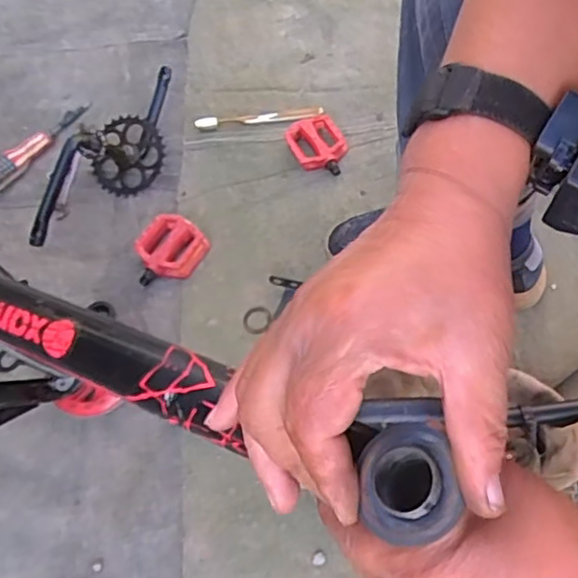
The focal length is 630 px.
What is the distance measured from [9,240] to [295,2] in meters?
0.568

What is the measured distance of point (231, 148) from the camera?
2.997 feet

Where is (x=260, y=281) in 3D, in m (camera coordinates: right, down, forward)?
(-0.030, -0.011, 0.805)

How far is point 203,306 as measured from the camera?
31.58 inches

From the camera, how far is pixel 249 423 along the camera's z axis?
0.253m

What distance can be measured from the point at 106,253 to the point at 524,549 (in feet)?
2.383

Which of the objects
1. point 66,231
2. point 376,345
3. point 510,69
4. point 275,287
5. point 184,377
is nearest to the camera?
point 376,345

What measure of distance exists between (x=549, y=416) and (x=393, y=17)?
0.677 m

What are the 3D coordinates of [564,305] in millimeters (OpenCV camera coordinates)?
(321, 19, 692)

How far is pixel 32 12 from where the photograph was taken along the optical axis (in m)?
1.094

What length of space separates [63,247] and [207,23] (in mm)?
429

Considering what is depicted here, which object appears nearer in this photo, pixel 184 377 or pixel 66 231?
pixel 184 377

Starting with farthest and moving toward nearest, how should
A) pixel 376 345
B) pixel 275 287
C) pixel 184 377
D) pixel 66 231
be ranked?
pixel 66 231 > pixel 275 287 > pixel 184 377 > pixel 376 345

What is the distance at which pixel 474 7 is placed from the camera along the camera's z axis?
27.2 centimetres

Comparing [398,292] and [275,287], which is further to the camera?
[275,287]

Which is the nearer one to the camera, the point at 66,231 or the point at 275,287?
the point at 275,287

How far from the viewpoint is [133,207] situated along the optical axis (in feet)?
2.935

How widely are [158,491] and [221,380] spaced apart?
429mm

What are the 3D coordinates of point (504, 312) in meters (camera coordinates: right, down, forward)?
(0.084, 0.009, 0.235)

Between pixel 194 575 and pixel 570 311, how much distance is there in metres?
0.492

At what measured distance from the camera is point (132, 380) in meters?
0.344

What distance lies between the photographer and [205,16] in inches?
40.57

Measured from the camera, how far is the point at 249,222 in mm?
836
